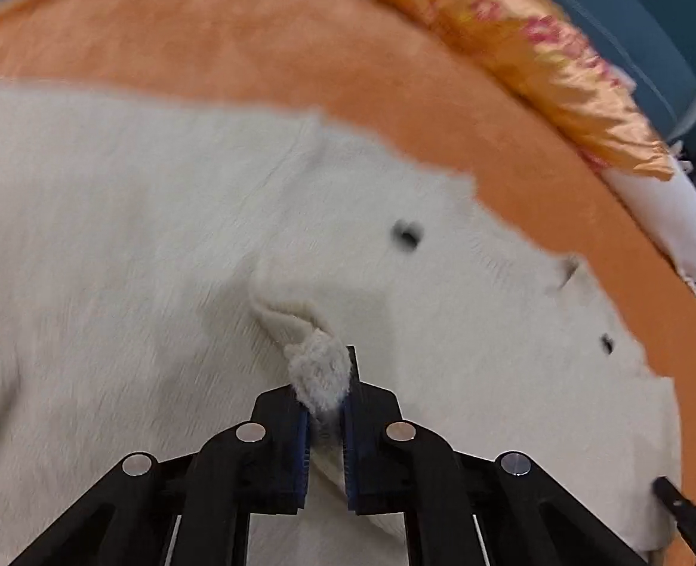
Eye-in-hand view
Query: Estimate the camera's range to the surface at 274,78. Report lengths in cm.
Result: Looks like 25.0 cm.
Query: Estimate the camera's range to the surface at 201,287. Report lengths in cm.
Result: Looks like 13.9 cm.
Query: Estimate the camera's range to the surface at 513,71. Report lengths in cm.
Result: Looks like 54.8 cm.
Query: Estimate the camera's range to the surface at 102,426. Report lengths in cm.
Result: Looks like 9.7 cm.
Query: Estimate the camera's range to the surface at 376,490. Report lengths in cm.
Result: Looks like 6.8 cm.
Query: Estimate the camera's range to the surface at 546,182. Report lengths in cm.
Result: Looks like 39.7 cm.
